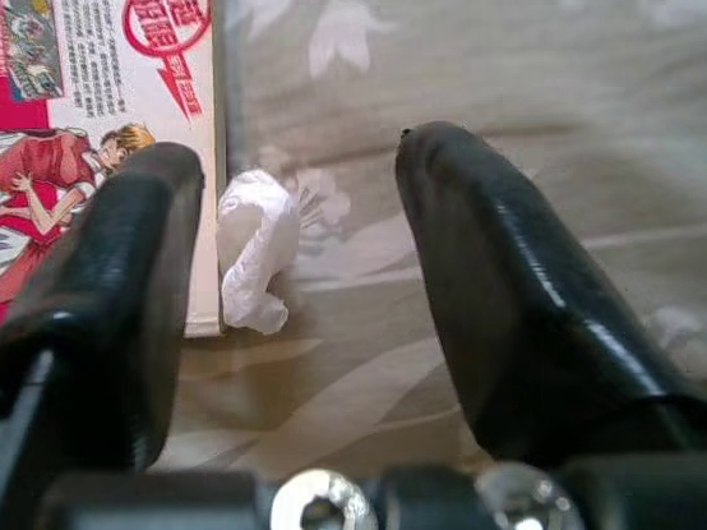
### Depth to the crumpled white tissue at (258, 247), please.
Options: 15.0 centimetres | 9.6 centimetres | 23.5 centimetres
15.0 centimetres

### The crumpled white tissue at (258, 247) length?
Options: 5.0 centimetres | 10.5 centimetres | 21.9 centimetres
5.0 centimetres

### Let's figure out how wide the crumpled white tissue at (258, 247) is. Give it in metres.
0.026 metres

